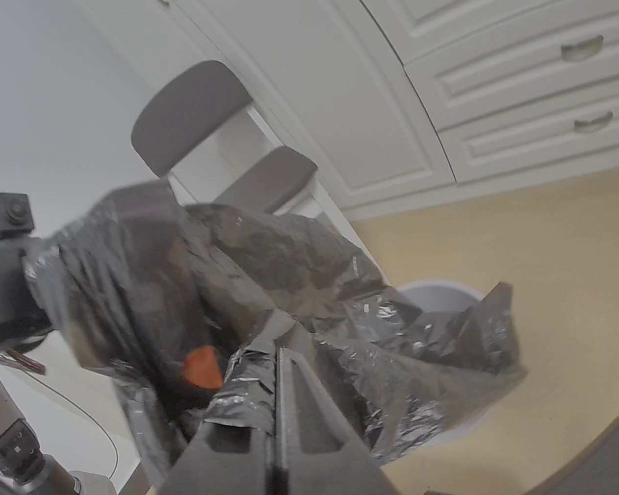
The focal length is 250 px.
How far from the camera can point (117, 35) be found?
0.584 meters

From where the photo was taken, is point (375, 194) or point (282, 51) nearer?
point (282, 51)

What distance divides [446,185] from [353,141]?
311 mm

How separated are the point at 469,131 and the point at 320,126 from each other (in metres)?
0.410

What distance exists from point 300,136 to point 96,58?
0.943m

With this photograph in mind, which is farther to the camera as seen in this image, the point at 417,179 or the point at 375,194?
the point at 375,194

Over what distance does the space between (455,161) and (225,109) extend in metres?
0.665

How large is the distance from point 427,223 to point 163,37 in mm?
1057

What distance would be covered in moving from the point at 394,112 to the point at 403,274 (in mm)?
435

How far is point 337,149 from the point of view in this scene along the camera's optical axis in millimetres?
755

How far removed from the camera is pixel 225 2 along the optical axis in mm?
455

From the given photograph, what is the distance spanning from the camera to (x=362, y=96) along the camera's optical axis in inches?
23.13

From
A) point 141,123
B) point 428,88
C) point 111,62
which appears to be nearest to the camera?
point 428,88

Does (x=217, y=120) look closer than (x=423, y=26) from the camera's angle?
No

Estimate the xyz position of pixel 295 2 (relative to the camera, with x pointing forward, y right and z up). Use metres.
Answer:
(0.430, -0.012, 0.563)

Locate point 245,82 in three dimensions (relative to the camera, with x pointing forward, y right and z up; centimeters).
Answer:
(65.2, -18.1, 49.9)

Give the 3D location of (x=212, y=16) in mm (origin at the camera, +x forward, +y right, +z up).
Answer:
(495, -246, 634)

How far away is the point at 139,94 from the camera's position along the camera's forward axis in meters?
0.789

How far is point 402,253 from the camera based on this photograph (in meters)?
0.761

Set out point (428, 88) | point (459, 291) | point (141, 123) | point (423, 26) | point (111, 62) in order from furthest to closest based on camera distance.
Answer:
1. point (111, 62)
2. point (141, 123)
3. point (428, 88)
4. point (423, 26)
5. point (459, 291)

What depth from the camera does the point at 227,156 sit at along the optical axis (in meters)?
0.952

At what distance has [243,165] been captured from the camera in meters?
0.964

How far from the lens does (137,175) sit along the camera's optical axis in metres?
0.901
